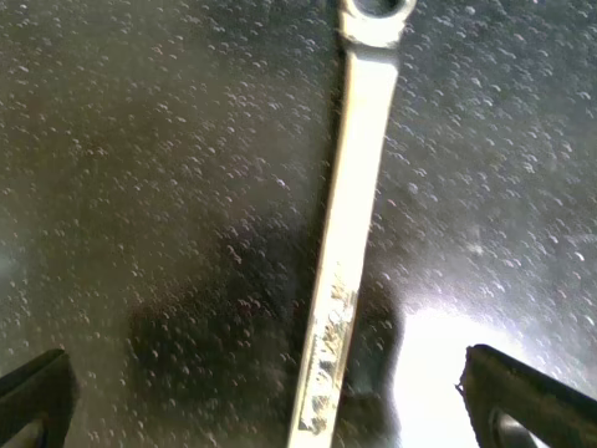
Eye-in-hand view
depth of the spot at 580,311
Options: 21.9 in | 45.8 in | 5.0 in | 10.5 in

5.0 in

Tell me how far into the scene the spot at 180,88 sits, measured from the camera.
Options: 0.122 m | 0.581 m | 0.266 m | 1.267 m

0.122 m

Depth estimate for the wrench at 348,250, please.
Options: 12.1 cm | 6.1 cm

12.1 cm

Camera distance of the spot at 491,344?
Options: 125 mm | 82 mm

125 mm

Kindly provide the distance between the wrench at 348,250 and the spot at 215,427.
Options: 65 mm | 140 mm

65 mm

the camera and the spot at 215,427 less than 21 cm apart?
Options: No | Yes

Yes

